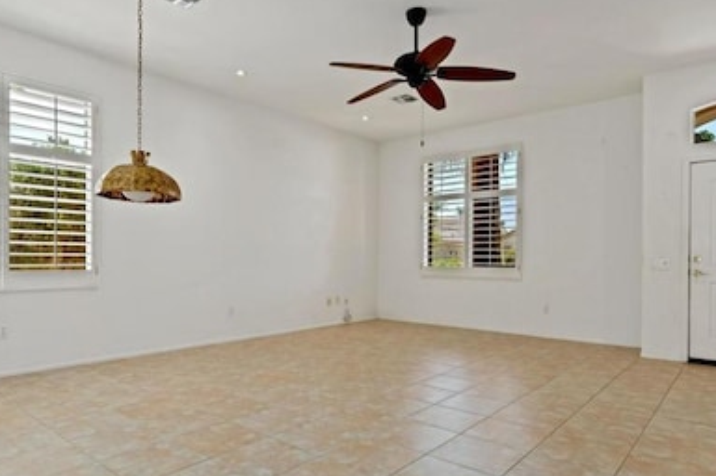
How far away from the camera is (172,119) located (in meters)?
5.67

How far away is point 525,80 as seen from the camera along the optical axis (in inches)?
230

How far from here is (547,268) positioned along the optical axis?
6.94 meters

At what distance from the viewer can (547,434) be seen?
3.09 metres

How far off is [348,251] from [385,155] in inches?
74.0

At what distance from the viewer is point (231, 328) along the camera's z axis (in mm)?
6226

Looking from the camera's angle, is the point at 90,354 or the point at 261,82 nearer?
the point at 90,354

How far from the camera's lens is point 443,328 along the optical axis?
761 cm

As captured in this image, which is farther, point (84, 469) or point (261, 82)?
point (261, 82)

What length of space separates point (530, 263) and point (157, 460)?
5.77 m

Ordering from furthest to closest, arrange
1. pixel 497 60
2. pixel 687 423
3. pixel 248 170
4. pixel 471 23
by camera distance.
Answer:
pixel 248 170, pixel 497 60, pixel 471 23, pixel 687 423

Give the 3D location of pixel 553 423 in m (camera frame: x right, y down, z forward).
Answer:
(1.28, 1.24, 3.31)

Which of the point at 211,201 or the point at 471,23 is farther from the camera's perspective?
the point at 211,201

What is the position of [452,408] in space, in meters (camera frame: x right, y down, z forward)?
(0.68, 1.25, 3.59)

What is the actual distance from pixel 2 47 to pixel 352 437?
177 inches

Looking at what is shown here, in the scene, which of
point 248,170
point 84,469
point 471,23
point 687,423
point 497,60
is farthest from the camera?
point 248,170

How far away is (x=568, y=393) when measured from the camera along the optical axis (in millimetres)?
4052

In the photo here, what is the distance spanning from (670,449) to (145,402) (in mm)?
3454

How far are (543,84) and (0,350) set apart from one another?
6.26 metres

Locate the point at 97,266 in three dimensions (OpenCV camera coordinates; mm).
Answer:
(-2669, 304, 4890)

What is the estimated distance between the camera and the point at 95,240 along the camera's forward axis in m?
4.90

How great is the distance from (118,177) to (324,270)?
4676 millimetres

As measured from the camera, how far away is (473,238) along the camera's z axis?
25.2 ft
